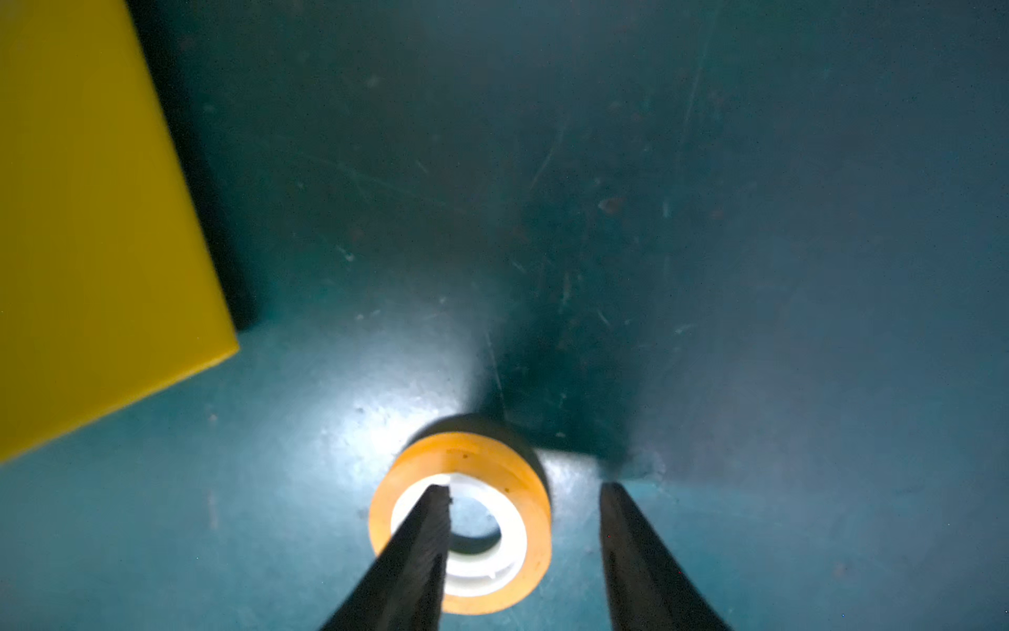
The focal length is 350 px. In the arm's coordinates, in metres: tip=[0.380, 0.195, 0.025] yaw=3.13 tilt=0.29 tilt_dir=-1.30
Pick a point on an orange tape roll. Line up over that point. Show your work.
Orange tape roll: at (471, 463)
Going straight down, the gripper lands at: (515, 507)
Offset right in the image ≈ -0.012 m
Offset up in the image ≈ 0.011 m
Image right, in the arm's axes = (cos(yaw), sin(yaw)) = (cos(3.13), sin(3.13)) = (-1.000, 0.012)
Image up, in the arm's axes = (-sin(yaw), cos(yaw)) = (-0.012, -1.000)
Move = offset right × image right + offset up × image up = -0.012 × (-1.000, 0.012) + 0.011 × (-0.012, -1.000) = (0.012, -0.011) m
Goal = tip + move = (0.380, 0.195) + (0.012, -0.011) = (0.392, 0.184) m
Length of the move = √(0.012² + (-0.011)²) = 0.016 m
Already lined up (within 0.02 m)? 0.016 < 0.02, so yes
